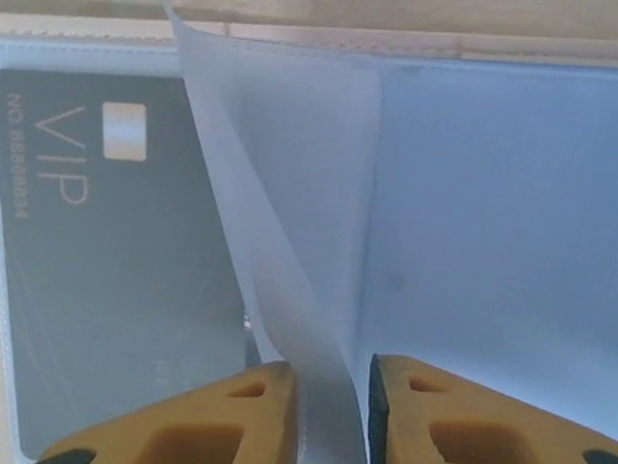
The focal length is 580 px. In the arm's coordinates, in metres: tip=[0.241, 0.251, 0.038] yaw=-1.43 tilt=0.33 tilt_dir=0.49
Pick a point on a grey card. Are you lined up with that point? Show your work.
Grey card: at (102, 268)
Going straight down, the gripper lands at: (339, 385)
Gap right in the picture ≈ -0.053 m
Gap up in the picture ≈ 0.010 m
Picture right, in the arm's axes = (cos(yaw), sin(yaw)) = (cos(-1.43), sin(-1.43)) = (0.140, -0.990)
Picture up, in the arm's axes = (-sin(yaw), cos(yaw)) = (0.990, 0.140)
Move = gap right × picture right + gap up × picture up = -0.053 × (0.140, -0.990) + 0.010 × (0.990, 0.140) = (0.002, 0.054) m
Target = tip + move = (0.241, 0.251) + (0.002, 0.054) = (0.243, 0.305) m
Length of the move = √(0.002² + 0.054²) = 0.054 m
Lined up (within 0.02 m)? 0.054 ≥ 0.02, so no
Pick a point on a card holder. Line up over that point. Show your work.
Card holder: at (546, 268)
Going straight down, the gripper lands at: (339, 385)
Gap right in the picture ≈ 0.036 m
Gap up in the picture ≈ 0.014 m
Picture right, in the arm's axes = (cos(yaw), sin(yaw)) = (cos(-1.43), sin(-1.43)) = (0.140, -0.990)
Picture up, in the arm's axes = (-sin(yaw), cos(yaw)) = (0.990, 0.140)
Move = gap right × picture right + gap up × picture up = 0.036 × (0.140, -0.990) + 0.014 × (0.990, 0.140) = (0.019, -0.034) m
Target = tip + move = (0.241, 0.251) + (0.019, -0.034) = (0.260, 0.217) m
Length of the move = √(0.019² + (-0.034)²) = 0.039 m
Lined up before moving (within 0.02 m)? 0.039 ≥ 0.02, so no
